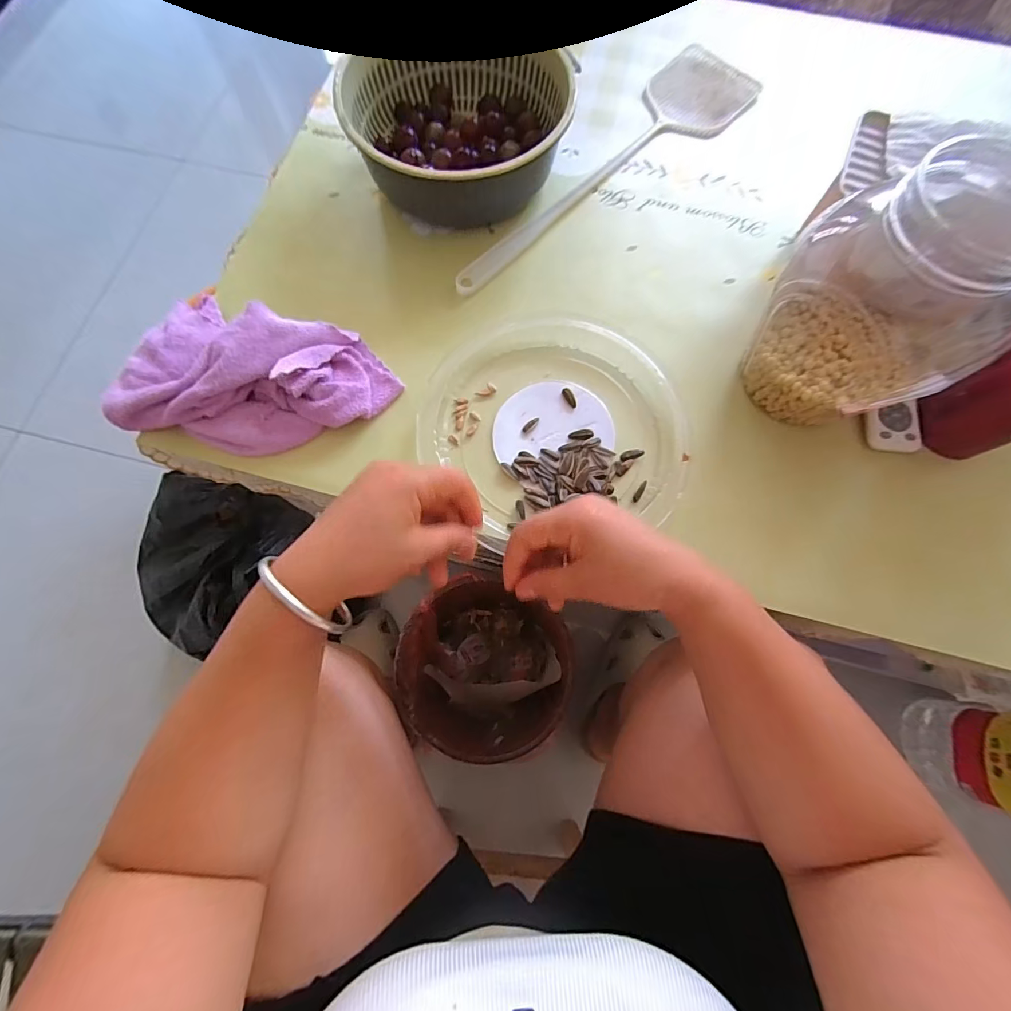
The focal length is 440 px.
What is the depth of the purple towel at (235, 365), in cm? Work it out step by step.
Opposite edges: (134, 351), (391, 405)
Physical span ≈ 23.0 cm
Span in pixels = √((391 - 134)² + (405 - 351)²) = 263 px
Distance = focal length × physical span / span in pixels = 440 × 23.0 / 263 = 38.5 cm
